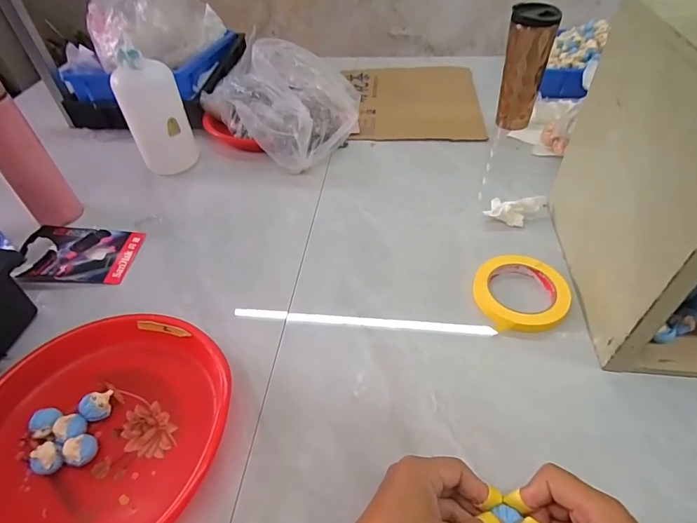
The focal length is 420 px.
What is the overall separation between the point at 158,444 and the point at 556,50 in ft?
3.21

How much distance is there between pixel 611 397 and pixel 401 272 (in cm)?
26.5

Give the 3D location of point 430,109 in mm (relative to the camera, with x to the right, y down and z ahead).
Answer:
(166, -310, 846)

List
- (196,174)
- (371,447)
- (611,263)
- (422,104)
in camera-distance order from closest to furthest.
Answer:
1. (371,447)
2. (611,263)
3. (196,174)
4. (422,104)

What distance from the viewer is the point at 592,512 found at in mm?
291

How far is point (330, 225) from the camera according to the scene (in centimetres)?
62.6

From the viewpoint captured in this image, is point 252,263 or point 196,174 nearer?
point 252,263

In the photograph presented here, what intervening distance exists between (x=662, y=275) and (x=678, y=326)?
13.4 cm

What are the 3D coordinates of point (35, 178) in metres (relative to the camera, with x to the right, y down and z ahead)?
(-0.453, -0.120, 0.601)

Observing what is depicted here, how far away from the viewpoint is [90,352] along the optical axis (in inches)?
18.43

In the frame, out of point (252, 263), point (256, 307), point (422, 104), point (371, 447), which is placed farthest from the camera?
point (422, 104)

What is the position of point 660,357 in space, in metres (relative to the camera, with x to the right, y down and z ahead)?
(0.322, 0.100, 0.430)

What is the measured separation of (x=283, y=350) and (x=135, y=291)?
221 millimetres

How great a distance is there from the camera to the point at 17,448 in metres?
0.40

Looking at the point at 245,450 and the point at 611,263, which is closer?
the point at 245,450

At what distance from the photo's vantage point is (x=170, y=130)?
0.68 m

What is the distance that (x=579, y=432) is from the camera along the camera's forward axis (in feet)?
1.31

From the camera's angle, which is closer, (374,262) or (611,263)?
(611,263)

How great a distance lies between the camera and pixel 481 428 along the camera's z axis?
1.346ft

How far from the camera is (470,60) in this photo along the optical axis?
103.6cm

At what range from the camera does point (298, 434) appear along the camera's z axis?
1.359ft

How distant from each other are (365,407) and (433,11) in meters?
1.99
